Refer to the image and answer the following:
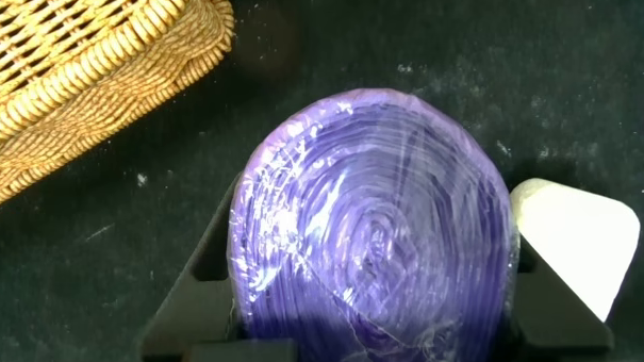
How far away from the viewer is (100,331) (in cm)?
18.7

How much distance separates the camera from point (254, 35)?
0.552 feet

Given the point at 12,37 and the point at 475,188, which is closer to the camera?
the point at 475,188

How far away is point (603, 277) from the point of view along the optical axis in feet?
0.552

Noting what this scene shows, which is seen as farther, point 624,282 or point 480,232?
point 624,282

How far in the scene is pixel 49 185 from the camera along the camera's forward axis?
0.177 m

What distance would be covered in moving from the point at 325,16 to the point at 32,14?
0.137 m

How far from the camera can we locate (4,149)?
5.07 inches

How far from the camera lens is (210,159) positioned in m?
0.176

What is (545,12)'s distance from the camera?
0.169m

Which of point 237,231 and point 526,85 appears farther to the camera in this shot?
point 526,85

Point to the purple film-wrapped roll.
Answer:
(372, 229)

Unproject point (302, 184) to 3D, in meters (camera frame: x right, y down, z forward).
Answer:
(-0.004, 0.001, 0.069)

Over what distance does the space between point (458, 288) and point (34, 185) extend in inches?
8.20

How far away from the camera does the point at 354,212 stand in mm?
69

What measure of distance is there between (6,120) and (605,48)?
0.255 meters

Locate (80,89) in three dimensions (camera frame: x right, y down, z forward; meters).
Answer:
(-0.076, -0.029, 0.107)

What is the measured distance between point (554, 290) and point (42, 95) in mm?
148
